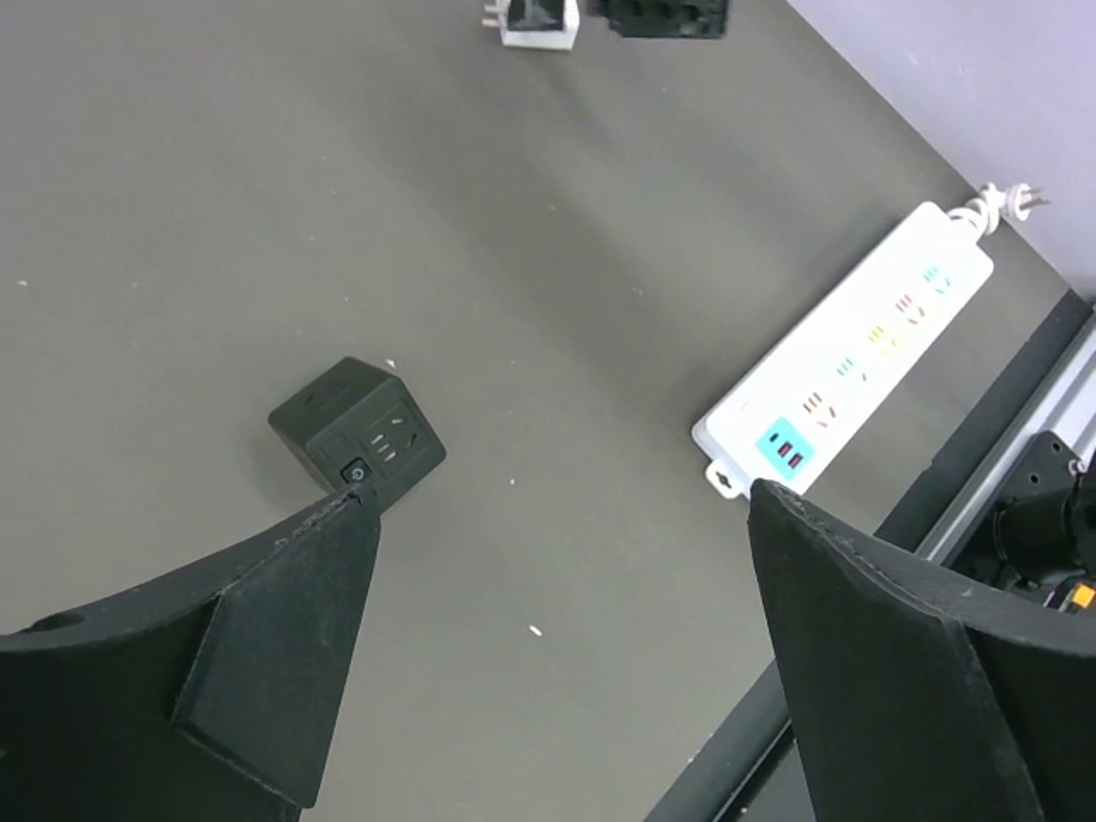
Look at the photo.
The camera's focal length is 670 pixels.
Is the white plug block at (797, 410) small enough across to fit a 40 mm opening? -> no
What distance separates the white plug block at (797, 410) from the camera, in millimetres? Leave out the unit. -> 449
